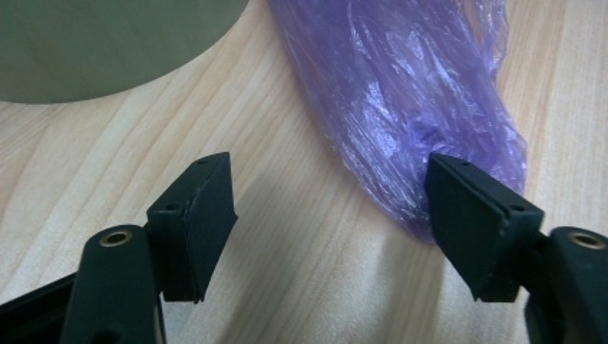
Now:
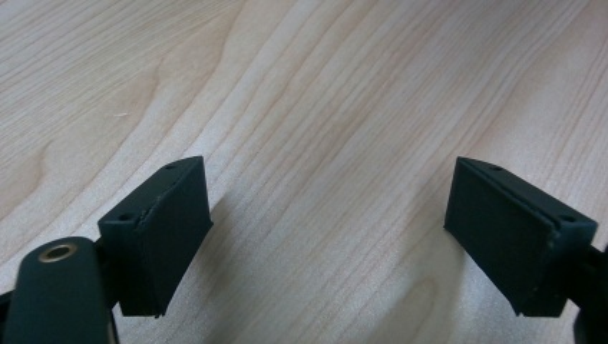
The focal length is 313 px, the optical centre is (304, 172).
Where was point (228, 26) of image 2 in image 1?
[15, 179]
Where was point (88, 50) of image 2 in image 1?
out of view
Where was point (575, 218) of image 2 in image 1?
on the gripper
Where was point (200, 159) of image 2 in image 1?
on the gripper
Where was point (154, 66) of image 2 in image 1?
out of view
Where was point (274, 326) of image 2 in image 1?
out of view
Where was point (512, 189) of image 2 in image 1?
on the gripper
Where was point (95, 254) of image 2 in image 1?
on the gripper
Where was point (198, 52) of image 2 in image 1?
out of view
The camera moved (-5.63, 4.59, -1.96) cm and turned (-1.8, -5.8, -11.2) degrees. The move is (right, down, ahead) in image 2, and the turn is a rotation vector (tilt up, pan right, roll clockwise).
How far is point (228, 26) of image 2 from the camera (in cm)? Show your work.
In image 1: (15, 179)
Lens distortion: small
With the camera's turn undone = (15, 179) rotated by (1.8, 5.8, 11.2) degrees = (73, 120)
Shift in x = 73 - 228 = -155 px
Pixels from centre = 73 - 304 = -231 px
Depth = (focal length · move right - pixels from centre · move ahead) / shift = (313 · (-5.63) - (-231) · (-1.96)) / (-155) = (-1762.19 - 452.76) / (-155) = -2214.95 / (-155) = 14.3 cm
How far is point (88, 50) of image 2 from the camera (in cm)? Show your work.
In image 1: out of view, so can't triangulate
Depth ≈ 13.4 cm
